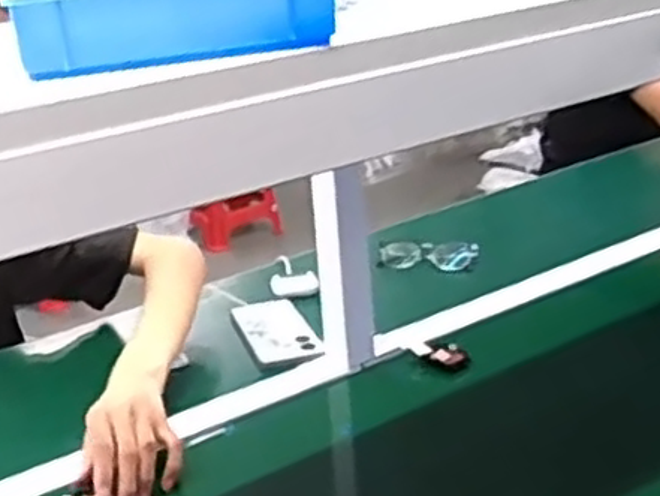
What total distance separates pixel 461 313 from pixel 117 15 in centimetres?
76.0

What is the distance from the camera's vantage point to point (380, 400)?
1080 millimetres

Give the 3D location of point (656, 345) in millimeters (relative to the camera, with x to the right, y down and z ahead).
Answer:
(301, 89, 970)

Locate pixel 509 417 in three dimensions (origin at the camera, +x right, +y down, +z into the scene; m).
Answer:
(0.180, 0.177, 1.056)

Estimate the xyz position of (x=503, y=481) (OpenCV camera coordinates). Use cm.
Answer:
(17.5, 24.8, 107.4)

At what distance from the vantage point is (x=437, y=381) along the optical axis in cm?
106.6

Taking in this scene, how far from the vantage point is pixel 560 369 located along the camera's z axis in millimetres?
1020

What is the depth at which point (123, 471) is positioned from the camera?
809mm

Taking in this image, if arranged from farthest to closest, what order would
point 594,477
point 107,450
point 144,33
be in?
point 594,477 → point 107,450 → point 144,33

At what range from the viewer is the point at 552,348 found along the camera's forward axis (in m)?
1.012

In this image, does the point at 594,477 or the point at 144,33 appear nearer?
the point at 144,33

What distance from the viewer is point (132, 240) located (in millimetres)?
1128

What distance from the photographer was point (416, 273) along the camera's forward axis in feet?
4.485

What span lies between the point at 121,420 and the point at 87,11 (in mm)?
540

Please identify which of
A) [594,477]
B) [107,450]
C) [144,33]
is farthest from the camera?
[594,477]

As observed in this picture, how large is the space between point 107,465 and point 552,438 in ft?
1.589

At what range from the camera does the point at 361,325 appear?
1.041 meters

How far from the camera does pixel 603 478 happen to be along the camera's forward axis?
1039mm

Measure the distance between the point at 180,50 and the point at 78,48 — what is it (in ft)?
0.146

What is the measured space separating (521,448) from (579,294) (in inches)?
7.51

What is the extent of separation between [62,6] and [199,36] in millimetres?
61

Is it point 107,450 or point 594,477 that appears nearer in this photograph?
point 107,450
